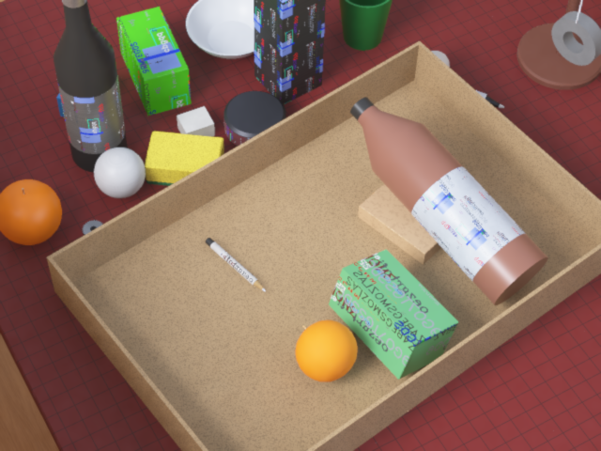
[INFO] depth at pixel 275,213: 1.74 m.
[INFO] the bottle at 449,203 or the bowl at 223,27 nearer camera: The bottle.
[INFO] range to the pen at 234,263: 1.69 m.
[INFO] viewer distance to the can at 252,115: 1.80 m.
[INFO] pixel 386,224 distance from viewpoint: 1.71 m.
